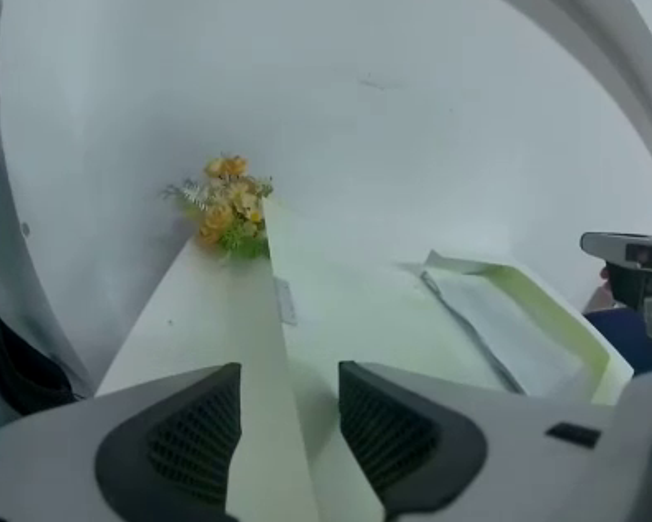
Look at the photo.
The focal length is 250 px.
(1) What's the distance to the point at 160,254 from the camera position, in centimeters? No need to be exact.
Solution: 50 centimeters.
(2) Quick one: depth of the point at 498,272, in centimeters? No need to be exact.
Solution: 45 centimeters.
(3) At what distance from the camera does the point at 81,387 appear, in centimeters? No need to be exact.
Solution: 47 centimeters.
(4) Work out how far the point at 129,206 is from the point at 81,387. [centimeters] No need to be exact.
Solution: 58 centimeters.
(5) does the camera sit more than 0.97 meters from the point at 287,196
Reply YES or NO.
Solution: NO.
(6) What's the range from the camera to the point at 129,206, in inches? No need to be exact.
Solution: 17 inches.
